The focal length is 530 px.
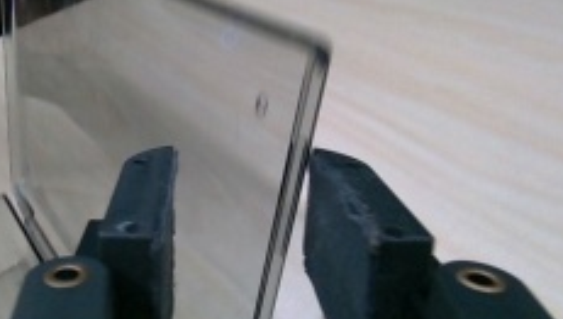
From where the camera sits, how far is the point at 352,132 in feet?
1.088

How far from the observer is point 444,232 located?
0.871 ft

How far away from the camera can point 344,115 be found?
1.135ft

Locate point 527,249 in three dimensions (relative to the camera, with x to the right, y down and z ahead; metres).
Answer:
(0.106, 0.040, 0.255)

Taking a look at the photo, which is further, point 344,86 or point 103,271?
point 344,86

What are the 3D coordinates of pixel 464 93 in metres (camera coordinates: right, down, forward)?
(0.111, -0.041, 0.353)

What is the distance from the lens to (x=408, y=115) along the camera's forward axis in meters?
0.340

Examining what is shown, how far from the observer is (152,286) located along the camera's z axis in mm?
68

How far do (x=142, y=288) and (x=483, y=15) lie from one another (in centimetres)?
42.0

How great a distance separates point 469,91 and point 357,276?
30.3 cm

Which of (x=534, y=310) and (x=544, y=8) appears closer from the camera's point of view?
(x=534, y=310)

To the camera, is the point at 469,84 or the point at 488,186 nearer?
the point at 488,186

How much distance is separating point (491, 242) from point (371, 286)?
0.203 meters

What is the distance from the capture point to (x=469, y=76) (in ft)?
1.208

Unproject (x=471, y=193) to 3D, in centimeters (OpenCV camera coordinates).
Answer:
(9.3, 1.7, 28.4)

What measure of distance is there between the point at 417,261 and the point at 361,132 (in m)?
0.260

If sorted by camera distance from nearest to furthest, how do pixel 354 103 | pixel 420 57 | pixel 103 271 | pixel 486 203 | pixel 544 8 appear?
pixel 103 271 < pixel 486 203 < pixel 354 103 < pixel 420 57 < pixel 544 8

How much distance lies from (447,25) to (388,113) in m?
0.122

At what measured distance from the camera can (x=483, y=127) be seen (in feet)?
1.066

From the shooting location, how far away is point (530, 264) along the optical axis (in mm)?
249

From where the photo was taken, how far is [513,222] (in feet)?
0.878

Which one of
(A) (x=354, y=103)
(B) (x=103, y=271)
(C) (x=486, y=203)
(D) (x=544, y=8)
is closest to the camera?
(B) (x=103, y=271)

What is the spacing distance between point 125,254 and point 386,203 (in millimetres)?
39
